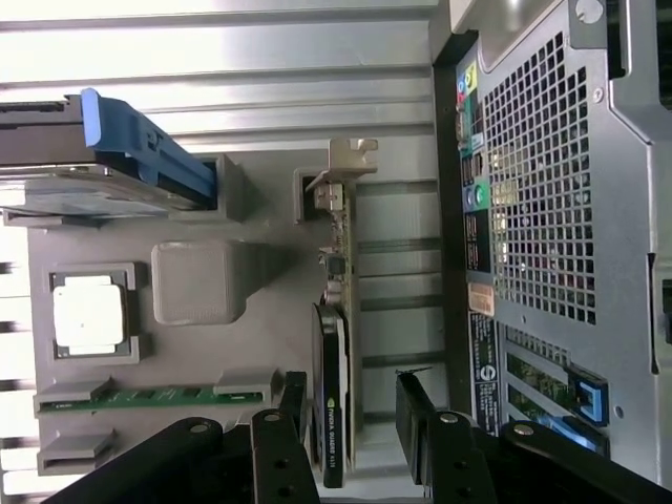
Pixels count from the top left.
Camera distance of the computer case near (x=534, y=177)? About 0.183 m from the camera.
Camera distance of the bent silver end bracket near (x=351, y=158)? About 0.157 m from the camera.
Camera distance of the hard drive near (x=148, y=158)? About 0.144 m from the camera.
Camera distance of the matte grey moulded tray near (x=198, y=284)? About 0.136 m from the camera.
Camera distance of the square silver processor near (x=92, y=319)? About 0.257 m from the camera.
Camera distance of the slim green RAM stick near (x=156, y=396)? About 0.260 m from the camera.
